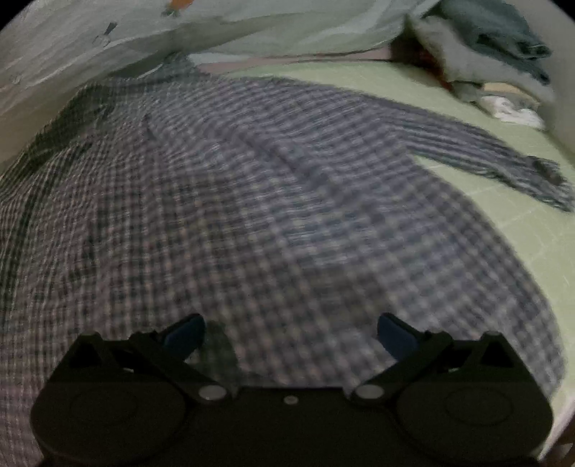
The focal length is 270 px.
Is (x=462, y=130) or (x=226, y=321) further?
(x=462, y=130)

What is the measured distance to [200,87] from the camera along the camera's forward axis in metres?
0.339

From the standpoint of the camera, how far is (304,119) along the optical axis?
0.266 meters

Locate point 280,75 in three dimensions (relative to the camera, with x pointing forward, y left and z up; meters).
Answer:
(0.413, 0.023, 0.314)

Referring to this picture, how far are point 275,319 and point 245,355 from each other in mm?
28

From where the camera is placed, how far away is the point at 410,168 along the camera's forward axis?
23.0 cm

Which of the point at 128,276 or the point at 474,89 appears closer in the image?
the point at 128,276

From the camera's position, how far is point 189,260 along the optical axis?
18.0 centimetres

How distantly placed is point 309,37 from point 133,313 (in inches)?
20.65

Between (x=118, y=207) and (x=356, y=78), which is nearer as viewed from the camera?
(x=118, y=207)

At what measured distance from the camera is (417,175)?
223mm

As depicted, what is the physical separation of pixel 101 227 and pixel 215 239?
0.110 m

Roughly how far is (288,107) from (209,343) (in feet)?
0.832

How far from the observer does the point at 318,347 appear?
14.4 centimetres

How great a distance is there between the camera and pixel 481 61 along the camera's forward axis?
1.035 feet

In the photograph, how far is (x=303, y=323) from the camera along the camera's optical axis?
0.502 ft

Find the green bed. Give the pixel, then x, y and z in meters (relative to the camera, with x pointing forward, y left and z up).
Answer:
(510,223), at (0.210, -0.224, 0.027)

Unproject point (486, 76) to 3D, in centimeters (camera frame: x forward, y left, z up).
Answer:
(32.8, -36.1, 32.4)
